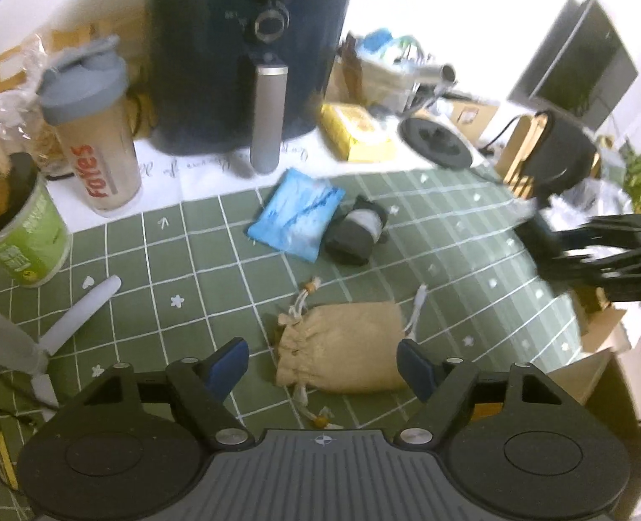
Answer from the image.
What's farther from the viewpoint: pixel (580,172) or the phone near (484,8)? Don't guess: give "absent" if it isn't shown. absent
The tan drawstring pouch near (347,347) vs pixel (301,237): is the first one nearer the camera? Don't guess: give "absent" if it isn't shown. yes
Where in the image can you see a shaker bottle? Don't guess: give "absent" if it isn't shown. (93,135)
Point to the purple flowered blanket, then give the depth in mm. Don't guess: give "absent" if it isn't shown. absent
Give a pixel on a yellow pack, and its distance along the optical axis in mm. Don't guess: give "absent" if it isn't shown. (357,129), 434 millimeters
